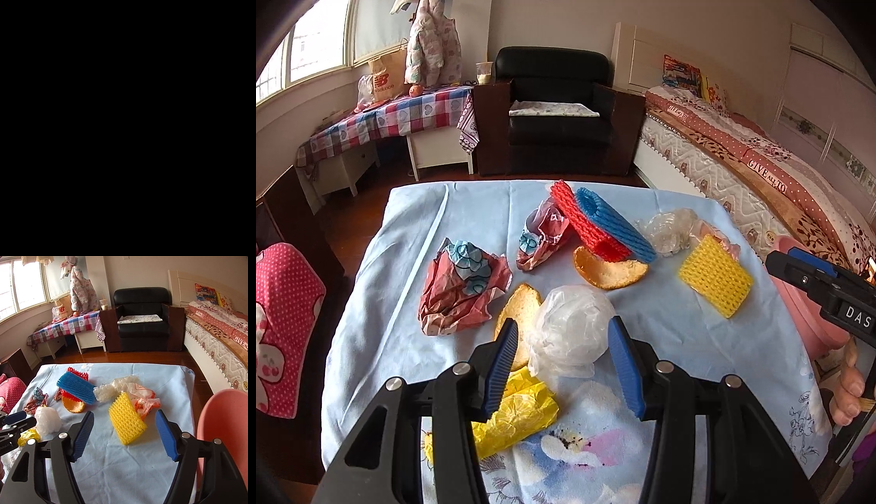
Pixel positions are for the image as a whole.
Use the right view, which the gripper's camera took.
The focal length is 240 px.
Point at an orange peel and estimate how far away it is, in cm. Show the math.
Position in the image: (606, 269)
Edge pixels: (572, 261), (639, 280)
Apparent size = √((639 − 572)² + (280 − 261)²) = 70 px
Actual size ≈ 6.4 cm
Distance from the camera = focal length × actual size / apparent size = 240 × 6.4 / 70 = 21.9 cm
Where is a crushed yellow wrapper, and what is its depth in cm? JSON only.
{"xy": [514, 421], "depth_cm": 11.7}
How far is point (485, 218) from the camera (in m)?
0.269
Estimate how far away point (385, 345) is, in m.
0.154
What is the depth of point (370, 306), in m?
0.165
